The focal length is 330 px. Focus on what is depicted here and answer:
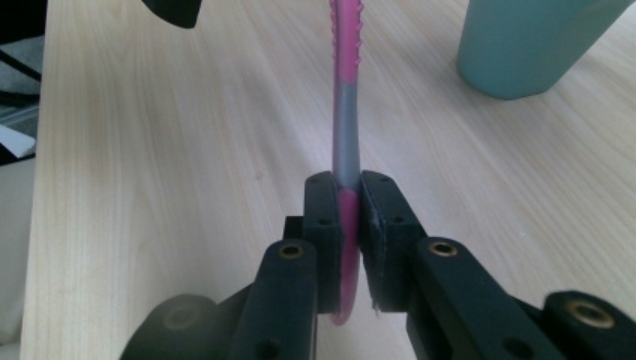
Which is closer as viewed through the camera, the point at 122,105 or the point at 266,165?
the point at 266,165

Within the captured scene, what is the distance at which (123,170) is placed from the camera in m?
0.230

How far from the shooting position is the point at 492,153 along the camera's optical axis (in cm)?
21.1

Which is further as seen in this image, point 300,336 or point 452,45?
point 452,45

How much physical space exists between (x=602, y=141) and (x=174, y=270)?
0.279 meters

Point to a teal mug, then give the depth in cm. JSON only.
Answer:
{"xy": [525, 41], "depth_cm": 18.9}

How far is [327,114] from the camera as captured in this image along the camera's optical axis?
239mm

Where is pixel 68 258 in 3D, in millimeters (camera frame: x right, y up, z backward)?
(-153, -49, -199)

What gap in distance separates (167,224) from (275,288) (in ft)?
0.556

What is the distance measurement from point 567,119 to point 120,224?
0.304 meters

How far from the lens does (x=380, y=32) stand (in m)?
0.280

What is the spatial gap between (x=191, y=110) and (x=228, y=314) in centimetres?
22.3

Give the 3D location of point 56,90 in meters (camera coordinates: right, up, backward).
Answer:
(-0.226, 0.077, -0.280)

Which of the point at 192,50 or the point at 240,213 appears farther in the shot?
the point at 192,50

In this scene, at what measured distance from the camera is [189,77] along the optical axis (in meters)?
0.274

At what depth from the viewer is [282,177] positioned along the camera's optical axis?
0.215 m

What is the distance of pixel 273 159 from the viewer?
223 mm

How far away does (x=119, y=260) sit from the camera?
0.195 meters
